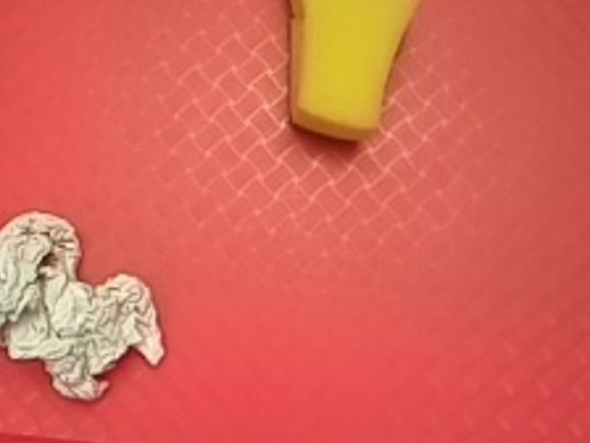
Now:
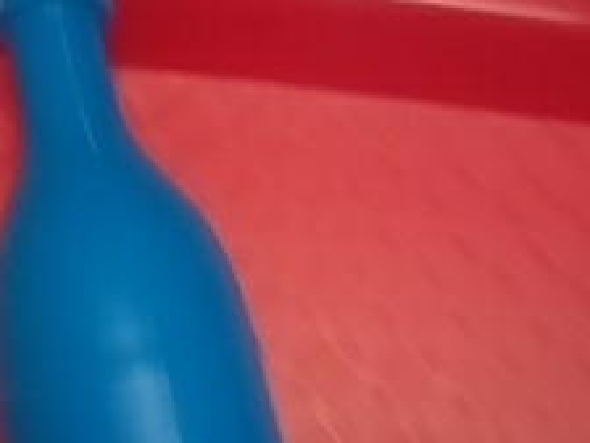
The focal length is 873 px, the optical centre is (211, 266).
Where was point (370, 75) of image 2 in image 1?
out of view
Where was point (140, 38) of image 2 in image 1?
out of view
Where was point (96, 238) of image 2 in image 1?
out of view
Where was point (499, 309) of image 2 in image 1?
out of view
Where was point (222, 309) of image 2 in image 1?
out of view
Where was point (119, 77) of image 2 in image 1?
out of view
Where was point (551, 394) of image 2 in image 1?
out of view
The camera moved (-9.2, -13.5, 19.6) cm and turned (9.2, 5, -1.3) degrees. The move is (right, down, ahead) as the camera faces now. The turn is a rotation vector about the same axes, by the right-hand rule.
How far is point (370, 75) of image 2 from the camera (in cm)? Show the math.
Same point in image 1: out of view, so can't triangulate
Estimated depth: about 13.0 cm
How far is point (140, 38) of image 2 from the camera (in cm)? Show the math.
Same point in image 1: out of view, so can't triangulate
Estimated depth: about 12.8 cm
